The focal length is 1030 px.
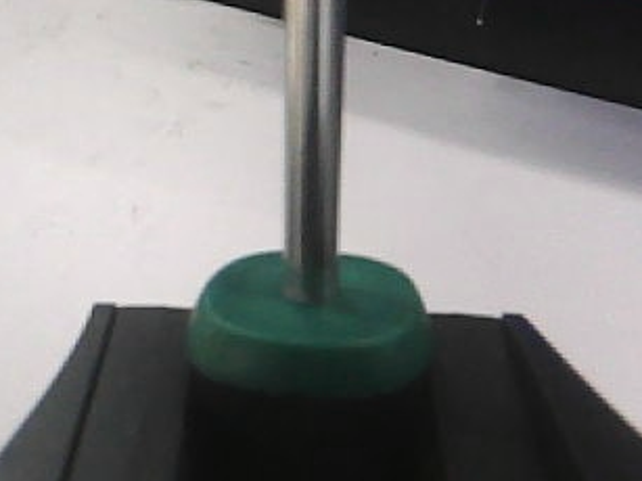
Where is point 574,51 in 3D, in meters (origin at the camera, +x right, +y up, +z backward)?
(0.159, 0.119, -0.645)

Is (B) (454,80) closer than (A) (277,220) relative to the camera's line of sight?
No

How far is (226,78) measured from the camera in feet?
2.220

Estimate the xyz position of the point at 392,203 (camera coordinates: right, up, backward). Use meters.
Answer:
(0.042, 0.021, -0.612)

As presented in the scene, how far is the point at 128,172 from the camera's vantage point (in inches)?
25.13

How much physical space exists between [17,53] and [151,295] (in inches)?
8.98

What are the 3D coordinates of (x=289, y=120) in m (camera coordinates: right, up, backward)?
(-0.003, 0.012, -0.107)

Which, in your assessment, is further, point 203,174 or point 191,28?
point 191,28

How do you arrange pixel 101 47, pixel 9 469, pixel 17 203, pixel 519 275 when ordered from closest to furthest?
pixel 9 469
pixel 519 275
pixel 17 203
pixel 101 47

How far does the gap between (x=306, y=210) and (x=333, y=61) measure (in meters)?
0.016

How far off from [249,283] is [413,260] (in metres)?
0.480

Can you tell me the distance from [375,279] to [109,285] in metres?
0.495

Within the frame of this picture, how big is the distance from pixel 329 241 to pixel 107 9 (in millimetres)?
652

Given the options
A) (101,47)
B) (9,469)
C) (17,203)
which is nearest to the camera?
(9,469)

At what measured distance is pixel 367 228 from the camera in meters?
0.603

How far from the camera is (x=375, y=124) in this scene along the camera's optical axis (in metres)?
0.645

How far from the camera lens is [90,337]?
108 mm

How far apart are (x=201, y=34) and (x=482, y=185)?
0.225 meters

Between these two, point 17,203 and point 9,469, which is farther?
point 17,203

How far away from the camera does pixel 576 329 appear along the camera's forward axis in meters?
0.560

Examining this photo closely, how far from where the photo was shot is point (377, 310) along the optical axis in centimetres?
10.9

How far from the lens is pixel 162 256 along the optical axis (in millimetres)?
603

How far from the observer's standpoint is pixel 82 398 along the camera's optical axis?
99 mm
